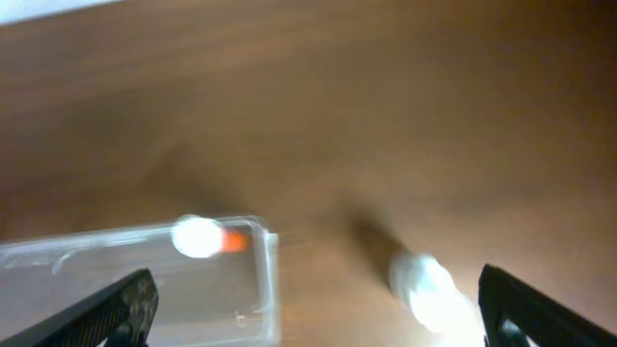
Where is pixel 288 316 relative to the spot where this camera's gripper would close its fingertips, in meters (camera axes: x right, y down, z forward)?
(-0.021, 0.147, 0.298)

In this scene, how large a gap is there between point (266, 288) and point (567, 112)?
473mm

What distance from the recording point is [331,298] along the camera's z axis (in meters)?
0.395

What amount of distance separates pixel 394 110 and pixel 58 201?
48.3cm

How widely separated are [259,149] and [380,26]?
25.3 centimetres

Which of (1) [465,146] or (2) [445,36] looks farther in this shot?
(2) [445,36]

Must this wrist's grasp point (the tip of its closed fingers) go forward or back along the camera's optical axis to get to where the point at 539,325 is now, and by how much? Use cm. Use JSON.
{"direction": "back", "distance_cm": 2.5}

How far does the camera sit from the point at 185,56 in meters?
0.459

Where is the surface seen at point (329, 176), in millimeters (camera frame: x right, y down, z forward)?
(32, 6, 422)

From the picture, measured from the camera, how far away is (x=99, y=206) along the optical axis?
1.392ft

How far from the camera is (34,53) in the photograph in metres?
0.468

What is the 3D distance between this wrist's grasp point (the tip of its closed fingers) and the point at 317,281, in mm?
322

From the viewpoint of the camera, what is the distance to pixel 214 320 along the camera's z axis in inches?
15.54

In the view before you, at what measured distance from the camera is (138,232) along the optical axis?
416mm

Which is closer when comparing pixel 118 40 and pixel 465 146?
pixel 465 146

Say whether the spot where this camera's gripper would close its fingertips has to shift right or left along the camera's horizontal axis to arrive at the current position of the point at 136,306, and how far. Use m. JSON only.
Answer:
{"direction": "left", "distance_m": 0.046}

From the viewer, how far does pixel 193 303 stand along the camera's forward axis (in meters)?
0.399

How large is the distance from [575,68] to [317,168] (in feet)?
1.283

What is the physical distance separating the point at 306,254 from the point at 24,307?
373 mm

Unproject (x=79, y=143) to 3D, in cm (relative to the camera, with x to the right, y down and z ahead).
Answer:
(-32.2, -4.2, 44.1)

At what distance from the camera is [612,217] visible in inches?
15.81

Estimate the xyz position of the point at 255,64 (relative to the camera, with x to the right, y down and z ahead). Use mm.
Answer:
(-72, -157, 453)

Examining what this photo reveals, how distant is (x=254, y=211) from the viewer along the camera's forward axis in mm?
417

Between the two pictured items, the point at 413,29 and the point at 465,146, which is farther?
the point at 413,29

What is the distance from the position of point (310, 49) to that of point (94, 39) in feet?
1.077
